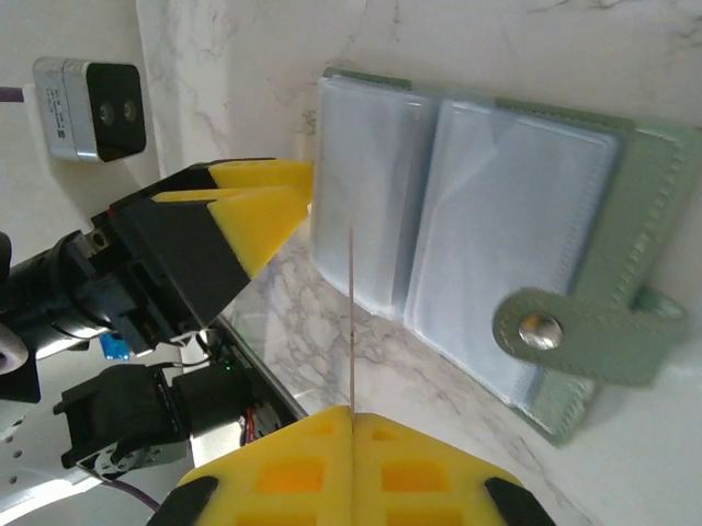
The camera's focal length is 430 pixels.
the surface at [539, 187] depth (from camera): 124 millimeters
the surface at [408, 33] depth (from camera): 166 millimeters
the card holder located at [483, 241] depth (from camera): 144 millimeters
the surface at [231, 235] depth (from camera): 175 millimeters
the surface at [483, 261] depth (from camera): 145 millimeters
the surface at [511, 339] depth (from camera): 91 millimeters
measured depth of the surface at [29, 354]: 240 millimeters
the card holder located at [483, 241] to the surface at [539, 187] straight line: 26 millimeters
